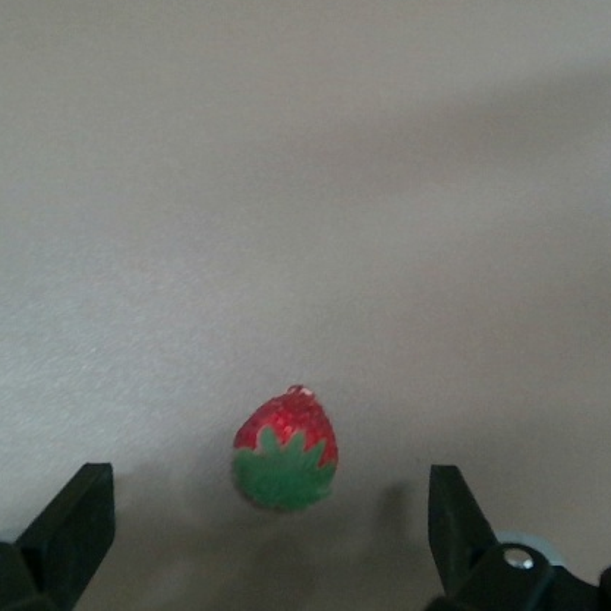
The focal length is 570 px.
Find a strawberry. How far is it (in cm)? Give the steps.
Pixel: (286, 450)
Edge pixels: (236, 485), (332, 427)
Size in the image = √((332 − 236)² + (485 − 427)²) = 112 px
True size ≈ 3.2 cm
Distance = focal length × true size ÷ size in the image = 570 × 3.2 ÷ 112 = 16.3 cm
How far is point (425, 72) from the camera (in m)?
0.237
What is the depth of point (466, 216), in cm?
22.1
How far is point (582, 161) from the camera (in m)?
0.242
